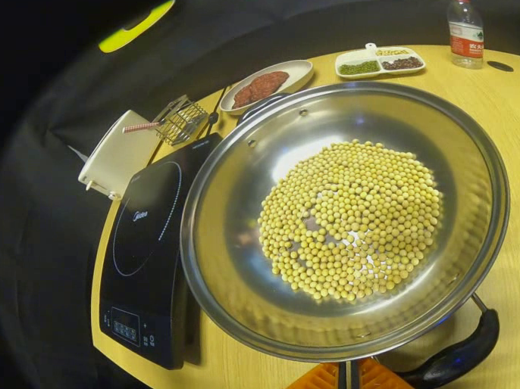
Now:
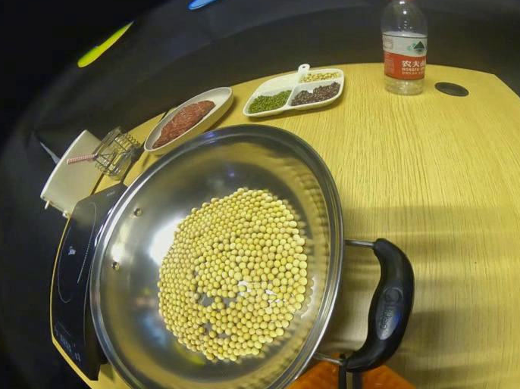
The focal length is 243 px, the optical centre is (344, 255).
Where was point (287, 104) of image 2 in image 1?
[382, 69]
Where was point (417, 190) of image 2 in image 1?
[516, 130]
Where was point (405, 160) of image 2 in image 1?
[499, 111]
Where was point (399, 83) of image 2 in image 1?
[465, 60]
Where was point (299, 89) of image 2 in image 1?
[381, 60]
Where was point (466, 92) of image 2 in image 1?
[511, 69]
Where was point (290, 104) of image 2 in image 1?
[385, 69]
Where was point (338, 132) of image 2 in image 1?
[439, 91]
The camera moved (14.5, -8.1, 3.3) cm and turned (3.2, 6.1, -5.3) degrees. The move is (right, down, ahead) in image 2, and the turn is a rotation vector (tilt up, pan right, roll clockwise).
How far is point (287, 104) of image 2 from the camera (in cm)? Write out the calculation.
Same point in image 1: (382, 69)
Lens distortion: too large to triangulate
Depth ≈ 28.0 cm
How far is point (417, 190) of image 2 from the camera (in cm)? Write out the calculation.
Same point in image 1: (516, 130)
Lens distortion: too large to triangulate
Depth ≈ 21.5 cm
